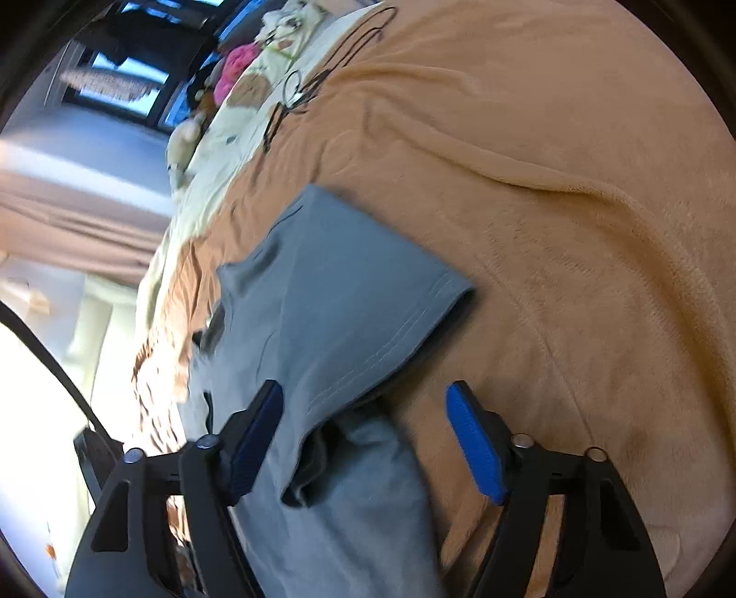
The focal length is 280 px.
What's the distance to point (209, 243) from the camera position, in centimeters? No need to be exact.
67 cm
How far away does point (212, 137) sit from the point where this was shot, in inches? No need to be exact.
43 in
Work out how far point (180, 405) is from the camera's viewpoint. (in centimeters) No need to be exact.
54 cm
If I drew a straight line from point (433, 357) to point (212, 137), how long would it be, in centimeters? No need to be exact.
148 cm
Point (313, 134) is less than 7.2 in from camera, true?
nope
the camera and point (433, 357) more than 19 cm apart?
nope
